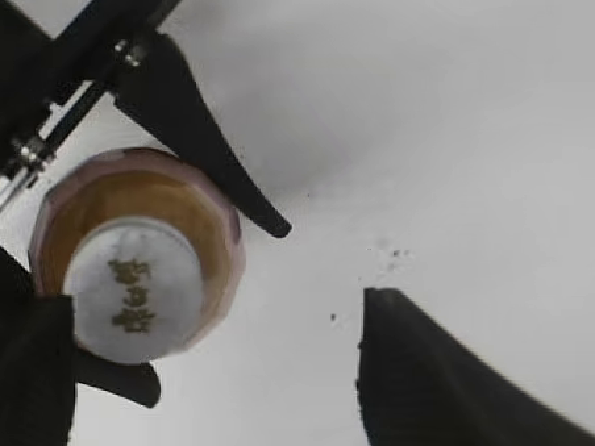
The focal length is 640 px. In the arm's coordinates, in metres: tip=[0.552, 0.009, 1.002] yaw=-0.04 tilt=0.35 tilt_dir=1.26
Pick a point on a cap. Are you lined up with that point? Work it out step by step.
Cap: pixel (136, 291)
Spot straight below the gripper: (201, 287)
Gap right in the picture ≈ -0.015 m
Gap up in the picture ≈ 0.008 m
Picture right, in the arm's axes = (cos(yaw), sin(yaw)) = (cos(-0.04), sin(-0.04)) = (0.999, -0.040)
Picture up, in the arm's axes = (-sin(yaw), cos(yaw)) = (0.040, 0.999)
Move = gap right × picture right + gap up × picture up = -0.015 × (0.999, -0.040) + 0.008 × (0.040, 0.999) = (-0.015, 0.009) m
New position = tip + move = (0.552, 0.009) + (-0.015, 0.009) = (0.537, 0.018) m
Length of the move = √((-0.015)² + 0.009²) = 0.017 m
Lined up (within 0.02 m)? 0.017 < 0.02, so yes
